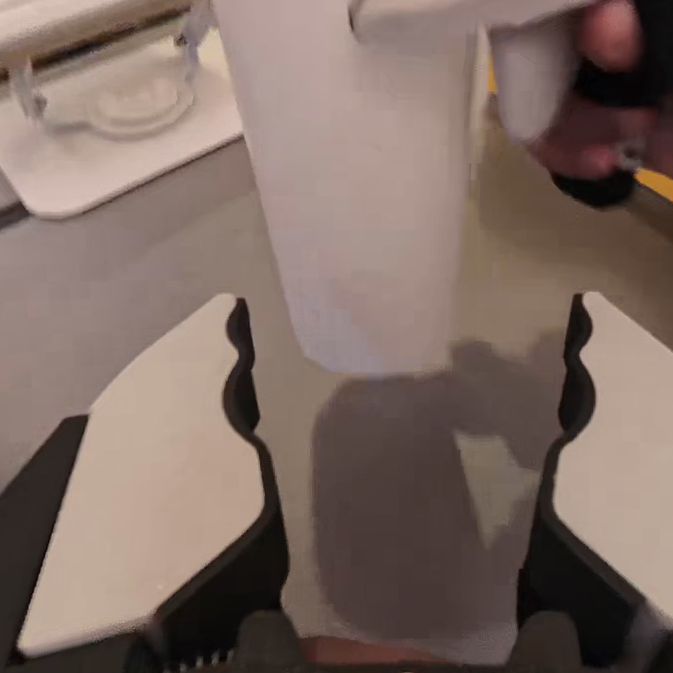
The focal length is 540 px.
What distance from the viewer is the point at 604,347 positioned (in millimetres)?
97

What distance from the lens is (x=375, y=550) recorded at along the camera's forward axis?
255 millimetres

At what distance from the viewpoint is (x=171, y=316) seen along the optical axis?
352mm

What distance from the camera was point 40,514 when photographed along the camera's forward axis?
7.8cm

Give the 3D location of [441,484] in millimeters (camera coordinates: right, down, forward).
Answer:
(56, 75, 268)

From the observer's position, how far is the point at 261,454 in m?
0.08

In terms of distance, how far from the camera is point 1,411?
32.9cm

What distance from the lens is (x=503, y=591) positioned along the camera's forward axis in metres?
0.24

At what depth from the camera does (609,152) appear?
0.617 ft

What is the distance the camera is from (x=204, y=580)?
0.07 m
